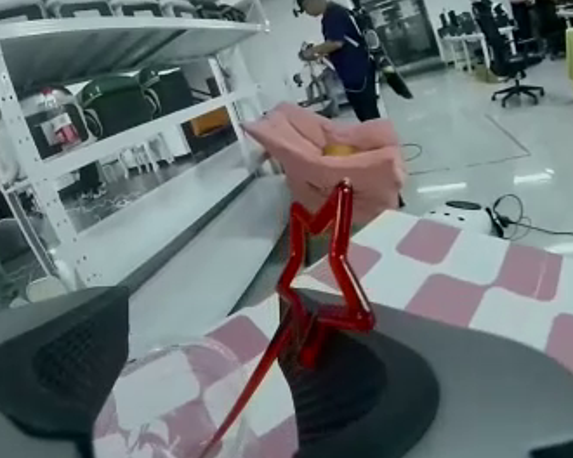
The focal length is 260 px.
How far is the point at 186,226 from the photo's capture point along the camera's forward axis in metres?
0.943

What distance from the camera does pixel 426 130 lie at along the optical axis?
275.7 centimetres

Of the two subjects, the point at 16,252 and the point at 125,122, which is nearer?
the point at 125,122

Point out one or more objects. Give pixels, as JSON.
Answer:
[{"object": "red star stick", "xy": [322, 320]}, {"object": "clear cup", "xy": [131, 431]}, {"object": "pink-and-white checked mat", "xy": [547, 274]}]

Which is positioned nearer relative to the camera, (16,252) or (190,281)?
(190,281)

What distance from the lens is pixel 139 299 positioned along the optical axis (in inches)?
51.44

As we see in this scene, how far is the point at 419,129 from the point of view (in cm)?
285.0

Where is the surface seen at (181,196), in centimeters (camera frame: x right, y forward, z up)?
(-50.9, 121.5, 14.6)

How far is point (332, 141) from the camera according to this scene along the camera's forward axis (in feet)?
5.209

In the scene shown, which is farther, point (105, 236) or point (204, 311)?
point (204, 311)

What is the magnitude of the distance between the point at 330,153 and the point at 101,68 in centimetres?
143.2

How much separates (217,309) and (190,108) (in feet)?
2.994

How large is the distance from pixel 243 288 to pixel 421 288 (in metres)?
1.066

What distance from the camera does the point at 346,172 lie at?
1163 millimetres

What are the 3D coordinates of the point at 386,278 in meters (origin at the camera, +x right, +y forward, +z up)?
(0.120, 0.332, -0.061)

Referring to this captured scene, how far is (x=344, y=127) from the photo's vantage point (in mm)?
1580

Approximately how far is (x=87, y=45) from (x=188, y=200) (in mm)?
832

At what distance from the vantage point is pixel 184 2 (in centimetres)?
105.7
